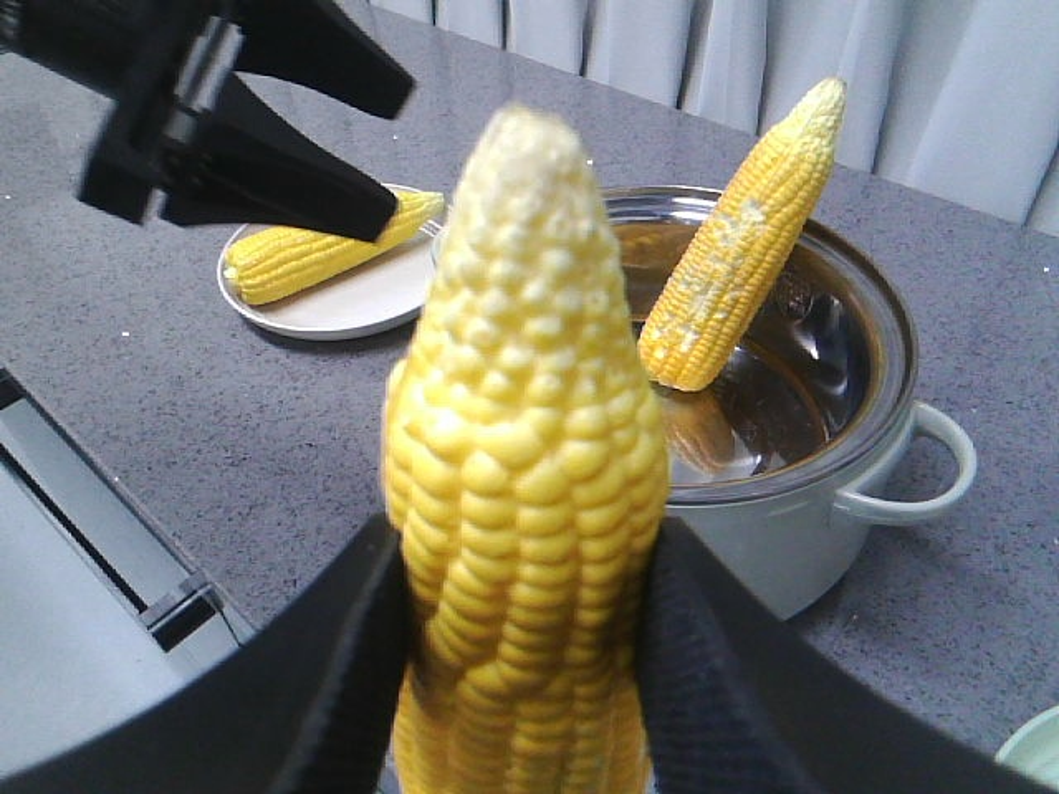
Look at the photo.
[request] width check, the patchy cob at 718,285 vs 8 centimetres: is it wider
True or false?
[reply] false
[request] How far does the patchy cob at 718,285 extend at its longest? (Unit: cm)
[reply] 18.1 centimetres
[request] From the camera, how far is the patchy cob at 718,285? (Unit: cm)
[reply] 44.5 centimetres
